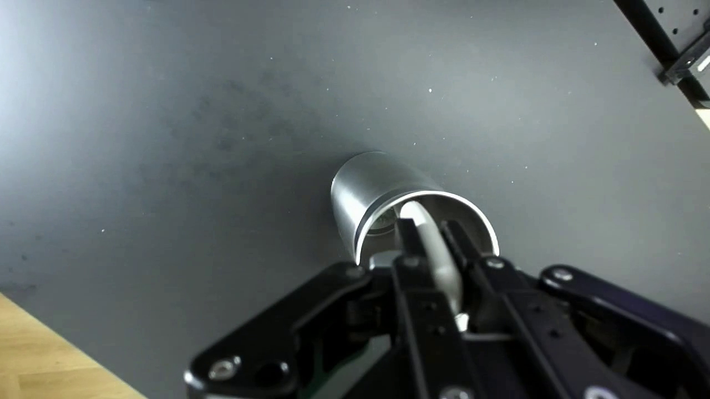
Along the viewing direction, how far away is the point at (243, 30), in mm?
416 mm.

Do you think the brush at (435, 250) or the point at (237, 19) is closer to the camera?
The brush at (435, 250).

Next, the distance between the point at (236, 365) and the bracket at (687, 61). (in mm)
558 mm.

Tell me the depth offset from the point at (557, 300) to the bracket at (687, 61). (in mm)
328 mm.

Which has the lower depth value, the point at (178, 20) or the point at (432, 241)?
The point at (432, 241).

the depth at the point at (236, 365), in mm?
84 mm.

Tell me the distance between the brush at (435, 250) and the point at (432, 241). (in mm)
7 mm.

